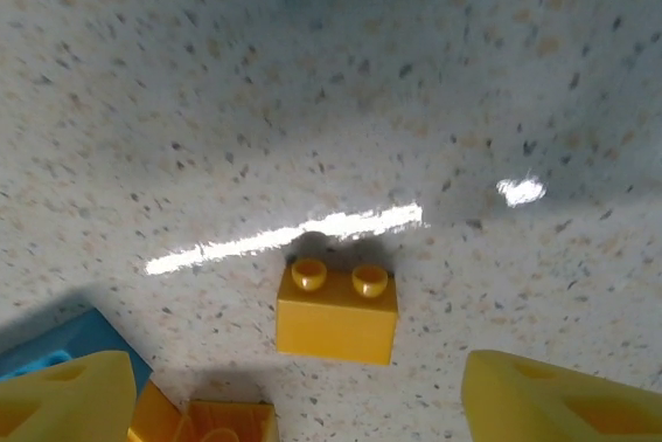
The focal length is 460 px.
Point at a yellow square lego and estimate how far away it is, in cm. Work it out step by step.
Pixel: (328, 322)
Edge pixels: (278, 304), (397, 318)
Apparent size = √((397 - 278)² + (318 - 304)²) = 120 px
True size ≈ 3.1 cm
Distance from the camera = focal length × true size / apparent size = 460 × 3.1 / 120 = 11.9 cm
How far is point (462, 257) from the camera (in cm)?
12.3
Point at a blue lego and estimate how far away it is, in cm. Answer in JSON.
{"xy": [84, 336], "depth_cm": 14.3}
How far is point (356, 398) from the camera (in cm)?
15.2
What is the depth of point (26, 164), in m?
0.129
